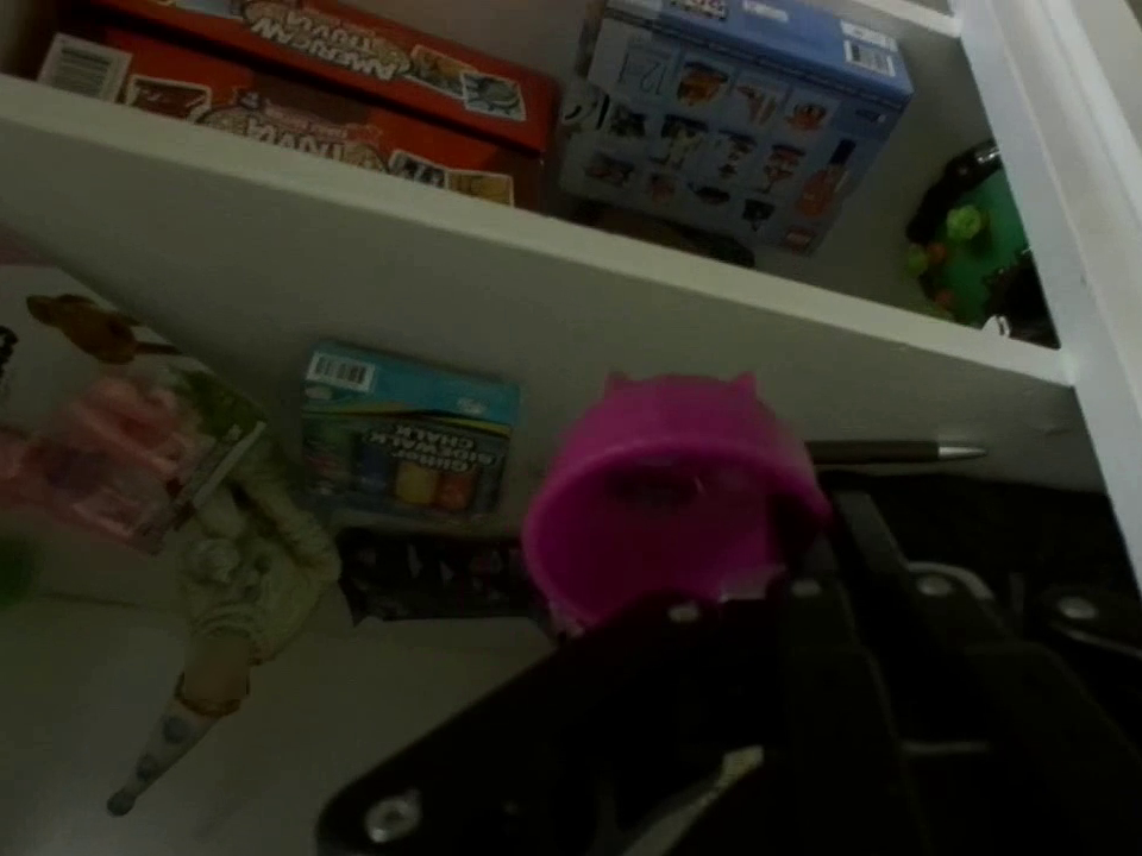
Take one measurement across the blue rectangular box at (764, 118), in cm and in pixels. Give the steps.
Real size ≈ 19.3 cm
Edges: (588, 69), (878, 151)
Size in pixels = √((878 − 588)² + (151 − 69)²) = 301 px
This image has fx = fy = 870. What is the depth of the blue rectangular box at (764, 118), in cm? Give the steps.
Distance from the camera = focal length × real size ÷ size in pixels = 870 × 19.3 ÷ 301 = 55.8 cm
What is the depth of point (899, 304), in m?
0.735
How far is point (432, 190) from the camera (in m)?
0.337
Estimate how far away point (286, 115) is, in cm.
50.2
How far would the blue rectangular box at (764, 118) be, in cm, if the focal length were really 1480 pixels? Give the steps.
Distance from the camera = focal length × real size ÷ size in pixels = 1480 × 19.3 ÷ 301 = 94.9 cm
